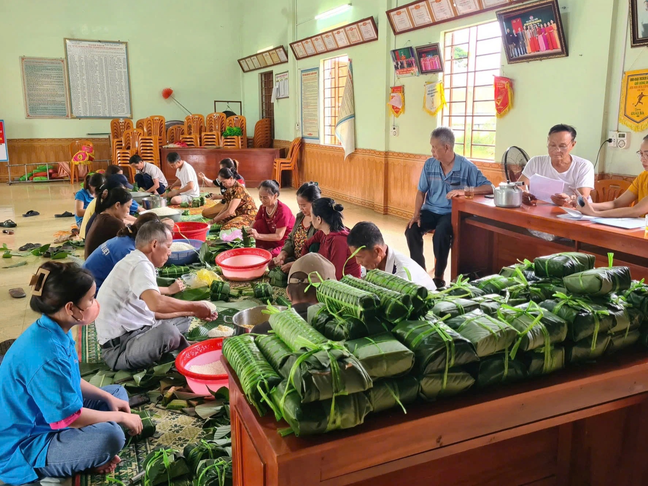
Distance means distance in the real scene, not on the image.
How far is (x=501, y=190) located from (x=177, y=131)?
11005 mm

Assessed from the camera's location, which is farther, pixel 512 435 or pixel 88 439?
pixel 88 439

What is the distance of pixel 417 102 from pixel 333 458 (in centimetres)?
683

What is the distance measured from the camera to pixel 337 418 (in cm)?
120

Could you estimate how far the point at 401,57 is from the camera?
7.64 meters

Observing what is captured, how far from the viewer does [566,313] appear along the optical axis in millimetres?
1493

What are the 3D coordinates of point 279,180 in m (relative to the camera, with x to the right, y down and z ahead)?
(-1.01, -1.41, 11.87)

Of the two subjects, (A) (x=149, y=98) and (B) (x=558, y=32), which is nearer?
(B) (x=558, y=32)

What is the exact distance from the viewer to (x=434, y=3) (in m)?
6.66

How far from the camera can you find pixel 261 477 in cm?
129

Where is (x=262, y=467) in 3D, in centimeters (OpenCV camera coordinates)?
(-15, 54, 128)

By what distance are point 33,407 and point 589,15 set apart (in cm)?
513

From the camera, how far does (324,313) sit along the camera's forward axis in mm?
1558

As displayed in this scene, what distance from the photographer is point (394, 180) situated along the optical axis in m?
8.27

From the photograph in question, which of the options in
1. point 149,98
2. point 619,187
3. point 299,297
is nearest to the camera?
point 299,297

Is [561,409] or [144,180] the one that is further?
[144,180]

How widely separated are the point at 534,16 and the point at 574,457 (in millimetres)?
4537

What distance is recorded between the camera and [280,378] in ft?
4.35

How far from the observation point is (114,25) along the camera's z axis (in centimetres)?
1348

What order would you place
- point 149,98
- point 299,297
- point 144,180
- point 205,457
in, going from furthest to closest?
point 149,98 → point 144,180 → point 299,297 → point 205,457

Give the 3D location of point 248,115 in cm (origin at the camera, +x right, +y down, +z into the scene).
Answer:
(-209, -356, 1474)

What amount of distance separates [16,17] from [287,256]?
11906 mm

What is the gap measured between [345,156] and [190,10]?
7574 millimetres
